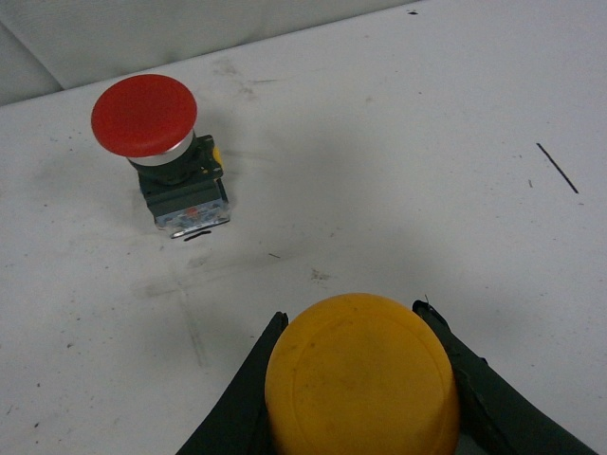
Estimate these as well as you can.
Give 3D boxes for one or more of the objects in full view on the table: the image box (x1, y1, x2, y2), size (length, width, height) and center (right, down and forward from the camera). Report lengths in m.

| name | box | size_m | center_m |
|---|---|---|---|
| red push button switch | [91, 74, 230, 238] | [0.039, 0.033, 0.075] | [-0.057, -0.027, 0.171] |

